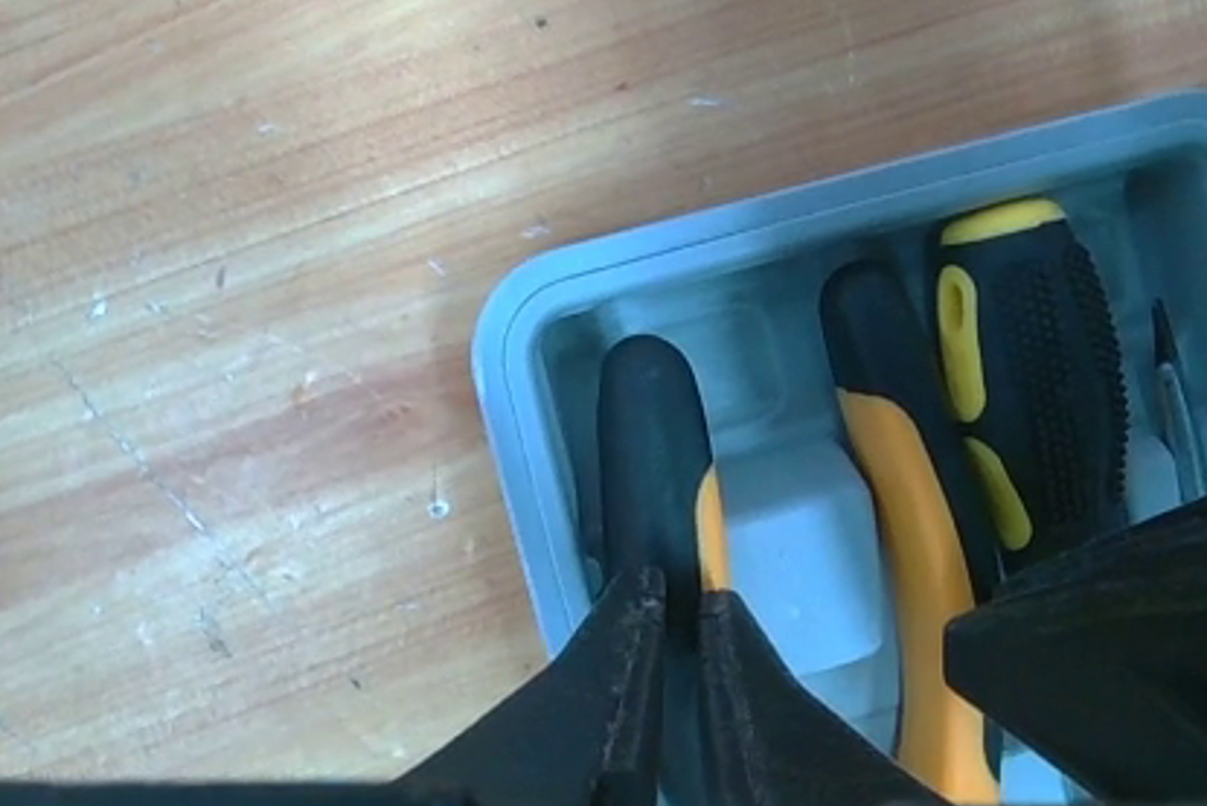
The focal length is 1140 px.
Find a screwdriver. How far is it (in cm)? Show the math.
Position in the image: (1022, 306)
Endpoints: (953, 401), (1119, 357)
Span in pixels = √((1119 − 953)² + (401 − 357)²) = 172 px
Actual span ≈ 2.4 cm
Distance from the camera = focal length × actual span / span in pixels = 1140 × 2.4 / 172 = 15.9 cm
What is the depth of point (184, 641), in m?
0.172
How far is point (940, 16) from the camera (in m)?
0.177
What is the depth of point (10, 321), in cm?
16.1
